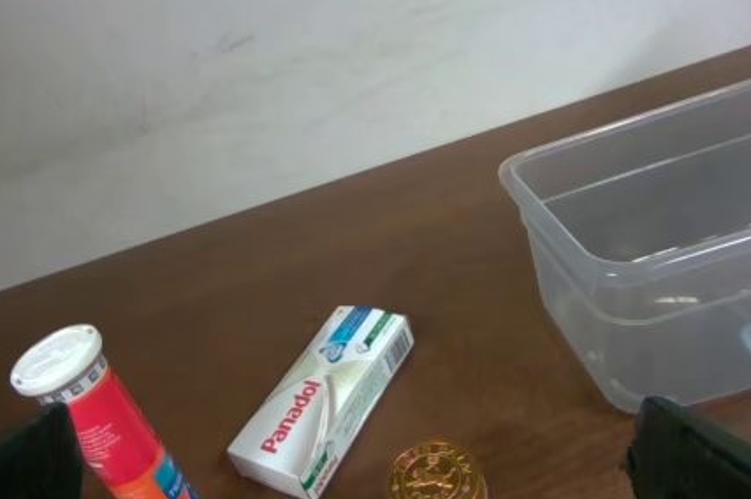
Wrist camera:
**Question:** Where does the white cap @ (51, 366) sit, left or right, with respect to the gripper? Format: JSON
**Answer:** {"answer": "left"}

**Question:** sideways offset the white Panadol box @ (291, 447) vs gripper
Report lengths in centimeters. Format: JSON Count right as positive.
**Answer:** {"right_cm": -3.5}

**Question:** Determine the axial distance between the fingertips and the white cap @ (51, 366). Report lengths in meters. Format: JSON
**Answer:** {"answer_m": 0.087}

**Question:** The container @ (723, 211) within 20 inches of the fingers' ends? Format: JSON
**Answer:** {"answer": true}

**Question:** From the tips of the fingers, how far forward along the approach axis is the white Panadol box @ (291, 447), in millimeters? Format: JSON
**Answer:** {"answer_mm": 139}

